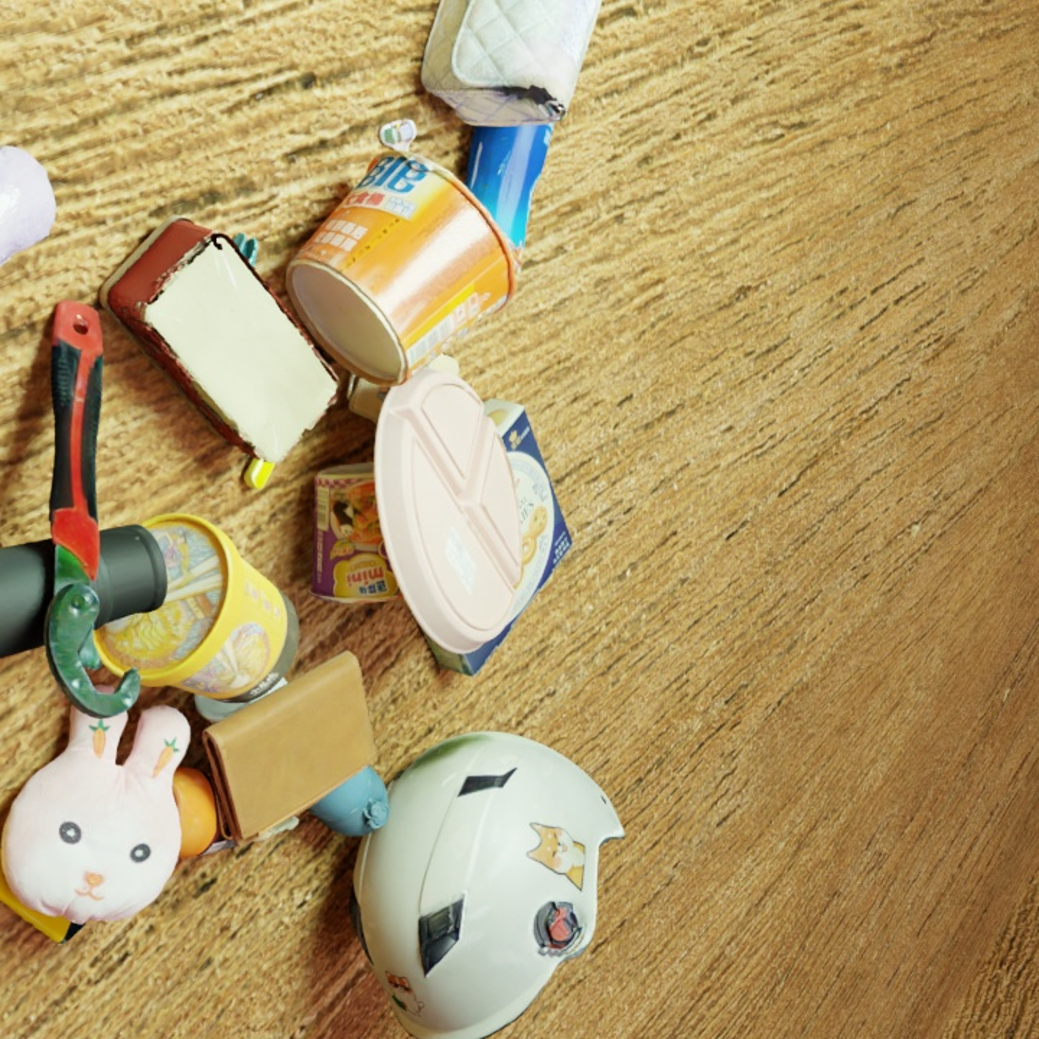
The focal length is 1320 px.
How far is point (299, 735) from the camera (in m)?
0.97
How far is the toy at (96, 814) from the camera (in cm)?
91.3
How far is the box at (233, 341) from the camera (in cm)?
90.7
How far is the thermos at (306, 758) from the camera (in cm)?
106.0
